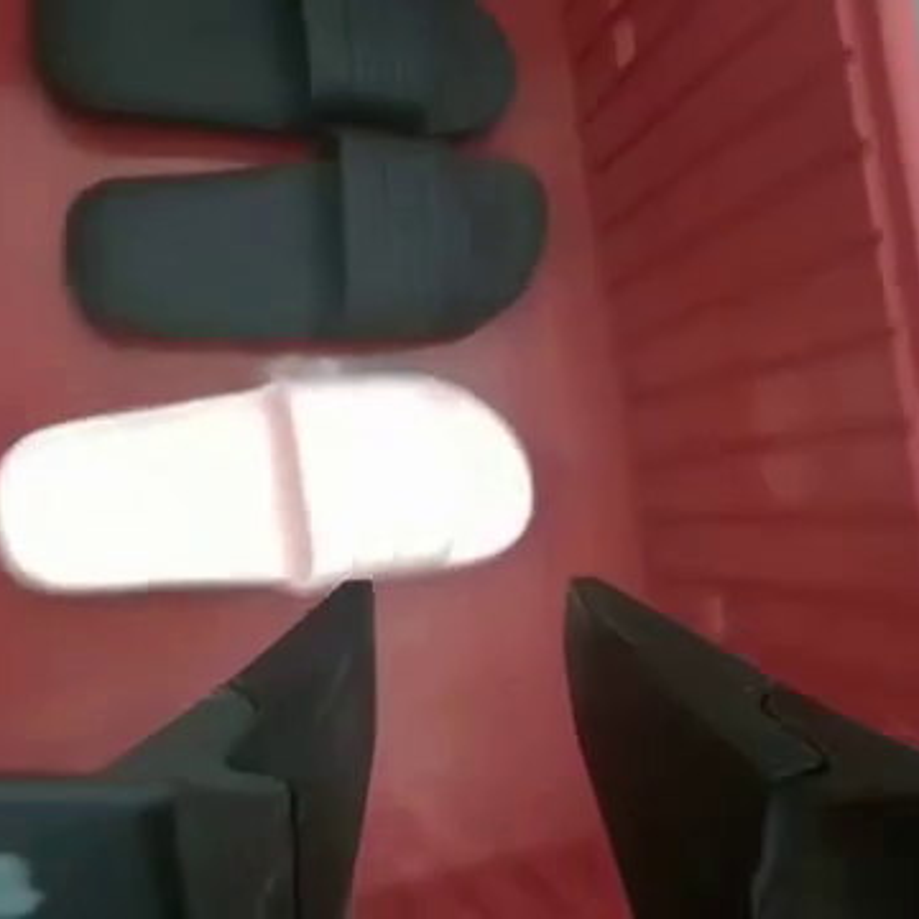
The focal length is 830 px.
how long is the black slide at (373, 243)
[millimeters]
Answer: 232 millimeters.
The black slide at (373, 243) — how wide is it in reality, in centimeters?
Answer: 8.4 centimeters.
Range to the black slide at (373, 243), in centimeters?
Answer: 38.1 centimeters.
